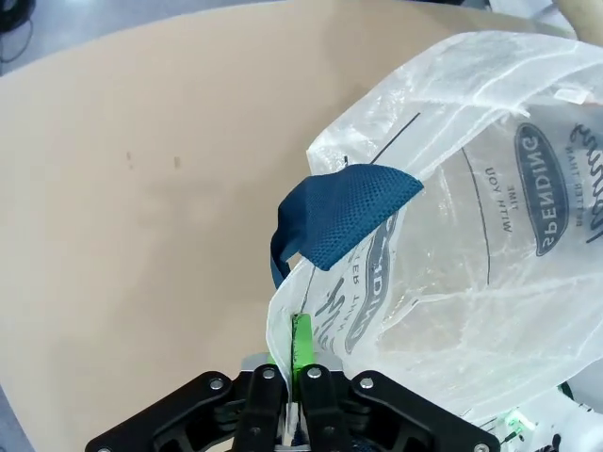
Input: Can you tell how far the surface at (x=154, y=416) is from the camera?
Output: 79 millimeters.
Input: Distance between the navy strap at (x=344, y=212) and the surface at (x=396, y=166) please
Output: 25 millimeters.
Input: Is the navy strap at (x=344, y=212) in front of the surface at (x=485, y=25), as seen from the camera?
Output: Yes.
